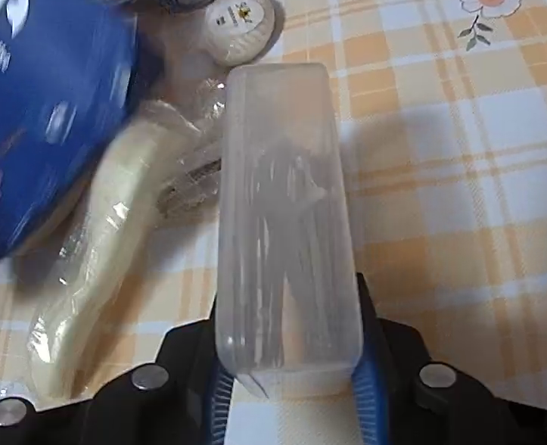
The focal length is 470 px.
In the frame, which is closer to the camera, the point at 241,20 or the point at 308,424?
the point at 308,424

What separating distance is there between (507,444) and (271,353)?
0.045 meters

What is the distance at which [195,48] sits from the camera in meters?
0.239

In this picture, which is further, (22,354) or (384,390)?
(22,354)

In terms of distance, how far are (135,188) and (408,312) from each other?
0.097 meters

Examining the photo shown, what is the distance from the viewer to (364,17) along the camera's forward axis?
206 millimetres

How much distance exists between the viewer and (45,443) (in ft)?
0.223

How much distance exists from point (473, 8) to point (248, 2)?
0.113 meters

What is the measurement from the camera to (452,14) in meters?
0.188

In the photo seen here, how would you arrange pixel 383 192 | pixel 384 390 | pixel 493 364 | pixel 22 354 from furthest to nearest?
pixel 22 354
pixel 383 192
pixel 493 364
pixel 384 390

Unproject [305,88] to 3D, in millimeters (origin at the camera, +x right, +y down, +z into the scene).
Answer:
(8, -32, 109)

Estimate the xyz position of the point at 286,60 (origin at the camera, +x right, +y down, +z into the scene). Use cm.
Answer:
(0.6, -7.6, 20.9)

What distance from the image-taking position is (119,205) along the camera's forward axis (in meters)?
0.152

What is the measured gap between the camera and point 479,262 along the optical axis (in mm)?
136

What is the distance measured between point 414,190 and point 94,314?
12.2 cm

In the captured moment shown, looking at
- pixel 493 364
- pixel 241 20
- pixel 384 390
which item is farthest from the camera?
pixel 241 20

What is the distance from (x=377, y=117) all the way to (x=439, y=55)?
41mm

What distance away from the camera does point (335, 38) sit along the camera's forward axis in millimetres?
205

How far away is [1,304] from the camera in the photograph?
0.201m

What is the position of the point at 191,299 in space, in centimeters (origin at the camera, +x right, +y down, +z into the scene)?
(-3.0, 2.8, 16.7)

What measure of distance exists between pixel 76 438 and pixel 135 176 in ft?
0.318

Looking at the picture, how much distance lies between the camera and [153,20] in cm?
27.1

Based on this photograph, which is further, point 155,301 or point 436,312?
point 155,301
